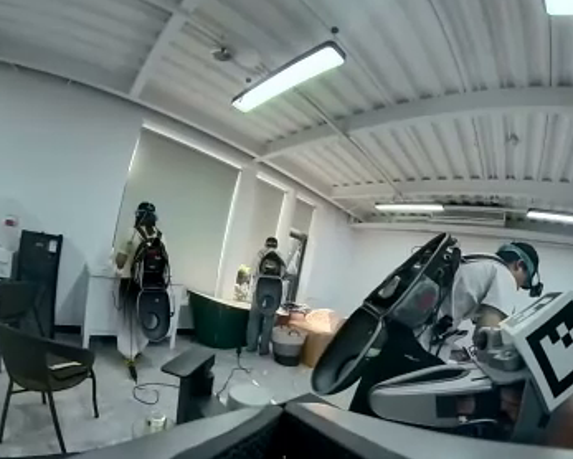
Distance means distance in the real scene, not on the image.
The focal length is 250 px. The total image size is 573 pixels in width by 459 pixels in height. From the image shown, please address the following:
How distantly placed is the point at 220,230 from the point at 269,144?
4.761ft

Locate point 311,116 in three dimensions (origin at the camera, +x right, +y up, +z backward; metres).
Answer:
(0.291, 1.336, -2.915)

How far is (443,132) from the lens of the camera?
2.521 m

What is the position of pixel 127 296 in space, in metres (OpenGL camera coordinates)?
(-1.459, -0.561, -1.979)

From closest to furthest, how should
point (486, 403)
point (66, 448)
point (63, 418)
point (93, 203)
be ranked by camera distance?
point (486, 403), point (66, 448), point (63, 418), point (93, 203)

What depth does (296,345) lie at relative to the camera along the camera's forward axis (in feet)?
8.845

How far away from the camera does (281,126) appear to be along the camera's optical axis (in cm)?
323.8

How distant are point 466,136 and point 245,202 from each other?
304.0cm

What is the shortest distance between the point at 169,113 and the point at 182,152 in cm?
57.8

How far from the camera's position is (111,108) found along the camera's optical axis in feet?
8.171

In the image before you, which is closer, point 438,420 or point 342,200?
point 438,420

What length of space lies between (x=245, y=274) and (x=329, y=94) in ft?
8.948

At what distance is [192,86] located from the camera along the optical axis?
2588 mm

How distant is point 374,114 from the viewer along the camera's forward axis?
8.262ft

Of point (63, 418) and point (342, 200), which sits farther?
point (342, 200)

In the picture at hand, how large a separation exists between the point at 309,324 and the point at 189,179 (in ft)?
8.469

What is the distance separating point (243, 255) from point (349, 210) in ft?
8.280

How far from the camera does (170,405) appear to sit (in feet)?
4.509

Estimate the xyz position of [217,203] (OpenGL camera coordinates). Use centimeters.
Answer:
(-100.5, 39.3, -361.9)

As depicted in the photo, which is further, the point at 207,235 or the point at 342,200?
the point at 342,200

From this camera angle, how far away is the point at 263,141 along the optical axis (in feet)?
12.077

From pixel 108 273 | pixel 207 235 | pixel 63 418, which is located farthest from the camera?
pixel 207 235

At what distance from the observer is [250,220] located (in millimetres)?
3995
